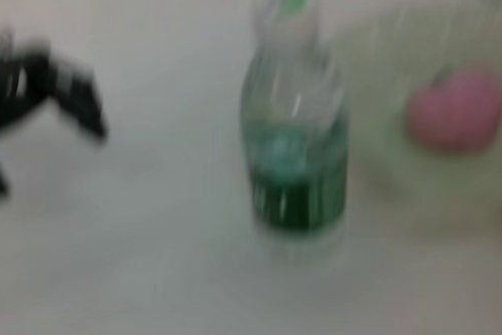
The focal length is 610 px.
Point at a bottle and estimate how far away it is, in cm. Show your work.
Pixel: (293, 112)
Edges: (241, 121), (344, 108)
Size in pixels = sqrt((344 - 241)**2 + (121 - 108)**2) = 104 px
Physical size ~ 5.5 cm
Distance from the camera = focal length * physical size / size in pixels = 610 * 5.5 / 104 = 32.3 cm
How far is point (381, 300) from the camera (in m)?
0.366
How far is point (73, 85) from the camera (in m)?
0.393
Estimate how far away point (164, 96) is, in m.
0.549
